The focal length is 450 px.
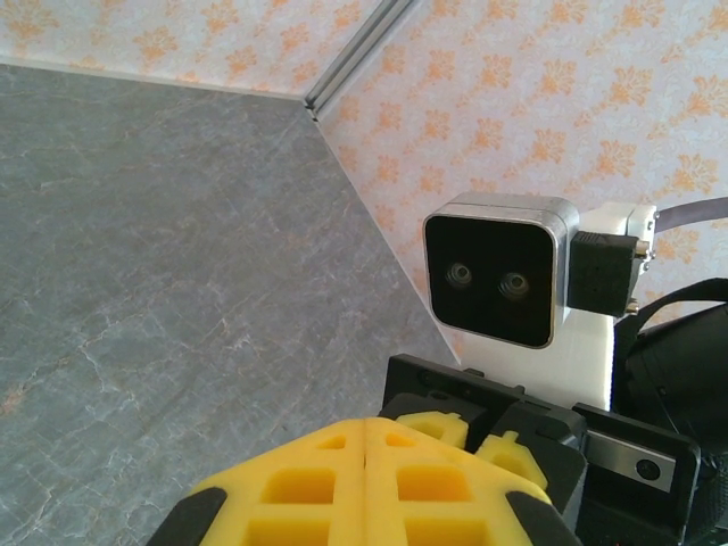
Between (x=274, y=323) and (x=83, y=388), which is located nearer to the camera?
(x=83, y=388)

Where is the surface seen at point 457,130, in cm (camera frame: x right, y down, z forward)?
(16.6, -24.0, 74.5)

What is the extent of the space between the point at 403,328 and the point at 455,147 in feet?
1.042

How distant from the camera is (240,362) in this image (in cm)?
47.8

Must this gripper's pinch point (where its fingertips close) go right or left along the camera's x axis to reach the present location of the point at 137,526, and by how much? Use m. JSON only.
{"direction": "left", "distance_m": 0.175}

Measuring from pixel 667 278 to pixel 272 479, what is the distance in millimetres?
705

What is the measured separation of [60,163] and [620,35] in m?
0.696

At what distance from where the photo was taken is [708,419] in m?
0.166

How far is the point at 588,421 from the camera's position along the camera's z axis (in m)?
0.140

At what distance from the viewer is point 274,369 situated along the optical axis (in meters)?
0.503

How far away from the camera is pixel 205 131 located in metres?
0.614

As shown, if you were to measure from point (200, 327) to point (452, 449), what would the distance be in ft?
1.419

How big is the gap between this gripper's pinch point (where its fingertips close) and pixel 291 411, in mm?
419

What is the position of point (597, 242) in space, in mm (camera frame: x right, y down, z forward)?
(65, -8, 120)

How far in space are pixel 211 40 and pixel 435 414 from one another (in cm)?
65.7

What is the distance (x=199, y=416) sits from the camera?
42.2 centimetres

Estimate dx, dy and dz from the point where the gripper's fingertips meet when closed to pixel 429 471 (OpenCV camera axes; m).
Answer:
(0.010, -0.003, -0.023)

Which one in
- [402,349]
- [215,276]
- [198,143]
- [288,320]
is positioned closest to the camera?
[215,276]

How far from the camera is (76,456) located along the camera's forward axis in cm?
34.4

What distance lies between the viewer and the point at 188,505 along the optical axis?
6.0 cm

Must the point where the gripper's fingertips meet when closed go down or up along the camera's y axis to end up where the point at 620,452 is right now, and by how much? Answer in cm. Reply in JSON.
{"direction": "down", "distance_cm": 1.9}

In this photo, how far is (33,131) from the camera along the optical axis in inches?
17.72

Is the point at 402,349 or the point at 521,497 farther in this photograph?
the point at 402,349

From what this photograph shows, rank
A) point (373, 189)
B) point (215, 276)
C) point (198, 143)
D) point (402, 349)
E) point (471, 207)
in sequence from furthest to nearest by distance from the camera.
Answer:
point (373, 189) → point (402, 349) → point (198, 143) → point (215, 276) → point (471, 207)

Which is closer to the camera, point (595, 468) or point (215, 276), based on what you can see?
point (595, 468)

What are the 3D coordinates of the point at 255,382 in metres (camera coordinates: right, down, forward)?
(-0.110, 0.116, 0.478)

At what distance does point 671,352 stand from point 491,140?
1.955 feet
